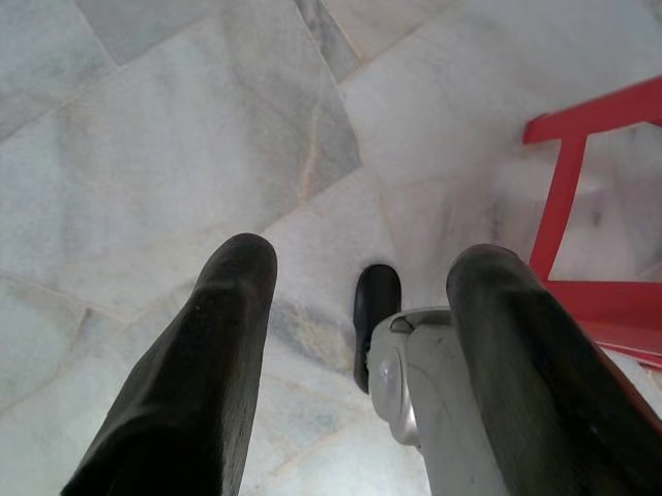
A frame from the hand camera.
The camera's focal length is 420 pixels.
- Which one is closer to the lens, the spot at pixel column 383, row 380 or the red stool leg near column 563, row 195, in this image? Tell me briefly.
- The closer one is the spot at pixel column 383, row 380.
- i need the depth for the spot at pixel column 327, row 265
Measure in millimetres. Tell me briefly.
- It's about 645 millimetres away.
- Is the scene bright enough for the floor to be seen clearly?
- Yes, the scene is lit well enough for the floor to be seen clearly.
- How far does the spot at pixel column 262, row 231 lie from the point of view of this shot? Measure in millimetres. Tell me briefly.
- 641 millimetres.
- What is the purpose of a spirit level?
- A spirit level is used to check whether a surface is perfectly horizontal or vertical.
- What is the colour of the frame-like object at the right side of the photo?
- The frame-like object at the right side is red.
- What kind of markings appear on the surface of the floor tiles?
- Marble-like veins and cloudy patches
